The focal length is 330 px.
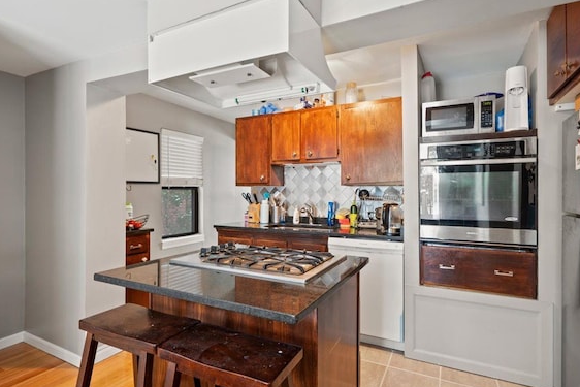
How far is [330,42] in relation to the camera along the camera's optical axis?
171 cm

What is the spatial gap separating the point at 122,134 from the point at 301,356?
7.83 ft

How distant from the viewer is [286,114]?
3.47 metres

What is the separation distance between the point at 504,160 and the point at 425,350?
1.51 m

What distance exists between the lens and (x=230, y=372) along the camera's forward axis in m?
1.09

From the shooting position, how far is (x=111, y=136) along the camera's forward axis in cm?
269

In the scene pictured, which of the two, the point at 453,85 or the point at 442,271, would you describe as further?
the point at 453,85

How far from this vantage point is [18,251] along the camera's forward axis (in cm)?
287

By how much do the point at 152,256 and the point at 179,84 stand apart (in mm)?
2577

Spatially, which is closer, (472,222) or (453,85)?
(472,222)

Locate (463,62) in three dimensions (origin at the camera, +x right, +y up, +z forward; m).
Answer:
(1.43, 1.08, 2.72)

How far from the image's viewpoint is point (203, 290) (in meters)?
1.28

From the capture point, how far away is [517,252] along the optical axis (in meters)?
2.22

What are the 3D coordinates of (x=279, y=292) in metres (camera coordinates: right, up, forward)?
(-0.04, -0.38, 1.25)

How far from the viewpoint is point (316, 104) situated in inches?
133

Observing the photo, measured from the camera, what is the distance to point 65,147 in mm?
2627

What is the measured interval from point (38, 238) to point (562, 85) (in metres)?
3.89

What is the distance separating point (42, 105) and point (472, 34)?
3.37 m

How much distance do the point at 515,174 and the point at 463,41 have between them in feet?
3.32

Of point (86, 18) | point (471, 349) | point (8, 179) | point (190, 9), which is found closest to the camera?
point (190, 9)

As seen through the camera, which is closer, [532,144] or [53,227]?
[532,144]

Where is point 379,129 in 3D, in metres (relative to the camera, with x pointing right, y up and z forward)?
(0.80, 0.57, 2.97)

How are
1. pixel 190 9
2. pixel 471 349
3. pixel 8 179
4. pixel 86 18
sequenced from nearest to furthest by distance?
pixel 190 9, pixel 86 18, pixel 471 349, pixel 8 179
